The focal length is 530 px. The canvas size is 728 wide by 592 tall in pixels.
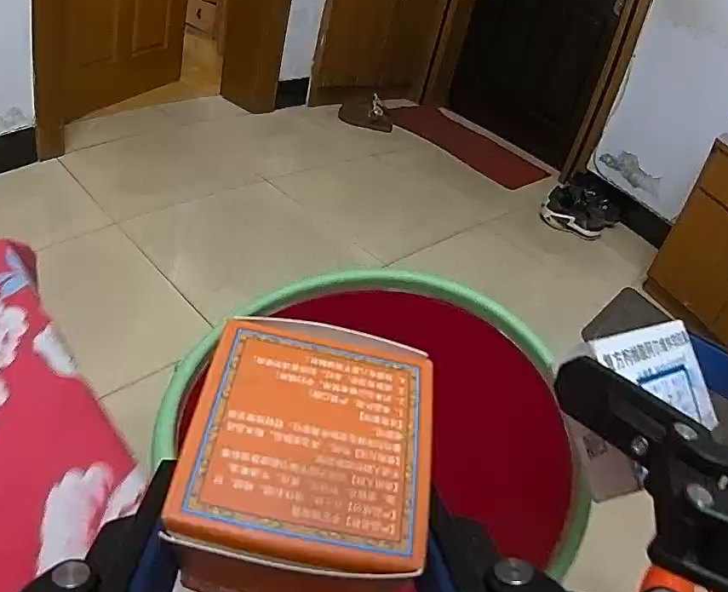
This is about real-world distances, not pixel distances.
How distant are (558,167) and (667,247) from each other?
0.927m

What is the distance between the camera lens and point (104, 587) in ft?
0.212

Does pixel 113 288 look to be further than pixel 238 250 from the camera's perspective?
No

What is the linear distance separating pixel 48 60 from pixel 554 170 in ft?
6.965

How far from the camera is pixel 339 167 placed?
174.9 centimetres

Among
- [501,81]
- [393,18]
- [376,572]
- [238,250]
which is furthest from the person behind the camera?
[501,81]

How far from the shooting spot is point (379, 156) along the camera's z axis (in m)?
1.902

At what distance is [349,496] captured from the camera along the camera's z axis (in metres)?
0.083

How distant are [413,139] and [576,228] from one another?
30.42 inches

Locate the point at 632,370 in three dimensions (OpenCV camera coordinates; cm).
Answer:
(9.3, 2.3, 16.2)

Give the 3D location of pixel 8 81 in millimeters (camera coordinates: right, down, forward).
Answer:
(-993, -654, 1166)

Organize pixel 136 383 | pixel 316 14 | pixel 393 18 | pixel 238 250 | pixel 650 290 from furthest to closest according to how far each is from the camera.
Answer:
pixel 393 18 → pixel 316 14 → pixel 650 290 → pixel 238 250 → pixel 136 383

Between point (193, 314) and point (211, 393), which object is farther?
point (193, 314)

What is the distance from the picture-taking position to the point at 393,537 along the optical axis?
0.261 ft

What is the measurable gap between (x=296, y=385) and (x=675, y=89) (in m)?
2.247

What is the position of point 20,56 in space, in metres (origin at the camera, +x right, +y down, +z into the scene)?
(-0.948, -0.720, 1.151)

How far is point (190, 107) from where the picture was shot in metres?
1.912

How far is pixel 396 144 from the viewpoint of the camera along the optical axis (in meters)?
2.047

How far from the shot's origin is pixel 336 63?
2.120 metres

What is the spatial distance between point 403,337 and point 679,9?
2.102 metres

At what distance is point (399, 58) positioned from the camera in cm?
235.9

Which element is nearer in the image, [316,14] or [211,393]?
[211,393]

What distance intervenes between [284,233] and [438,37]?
1643mm
